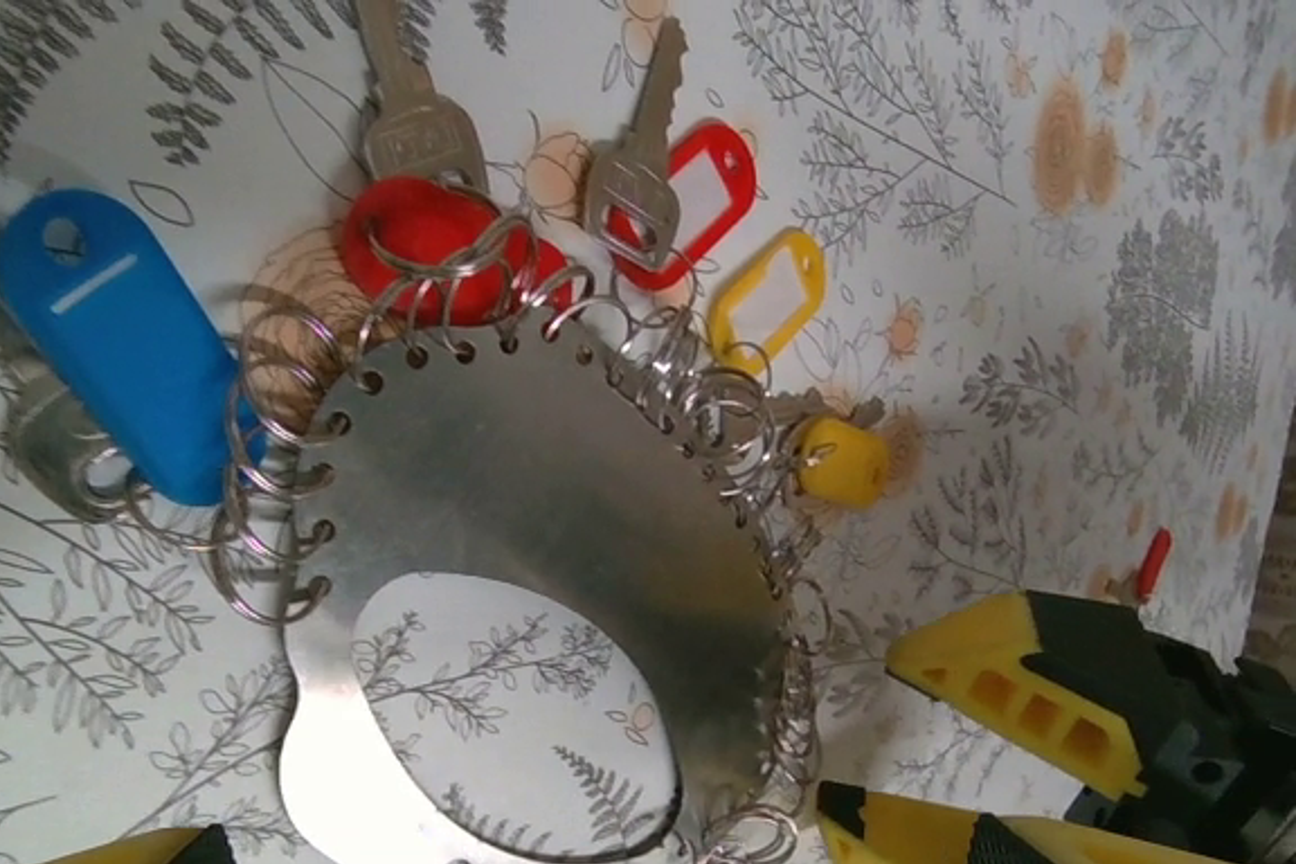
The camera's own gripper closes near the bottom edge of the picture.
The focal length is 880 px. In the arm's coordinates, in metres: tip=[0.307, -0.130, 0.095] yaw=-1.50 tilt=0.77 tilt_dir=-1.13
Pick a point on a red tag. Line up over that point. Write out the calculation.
Red tag: at (714, 167)
Spot straight below the gripper: (284, 674)
Error right in the image ≈ 0.108 m
Error up in the image ≈ 0.096 m
Image right, in the arm's axes = (cos(yaw), sin(yaw)) = (cos(-1.50), sin(-1.50)) = (0.071, -0.997)
Image up, in the arm's axes = (-sin(yaw), cos(yaw)) = (0.997, 0.071)
Move = error right × image right + error up × image up = 0.108 × (0.071, -0.997) + 0.096 × (0.997, 0.071) = (0.103, -0.101) m
Target = tip + move = (0.307, -0.130) + (0.103, -0.101) = (0.410, -0.231) m
Distance to move = √(0.103² + (-0.101)²) = 0.144 m
Lined up before moving (within 0.02 m)? 0.144 ≥ 0.02, so no
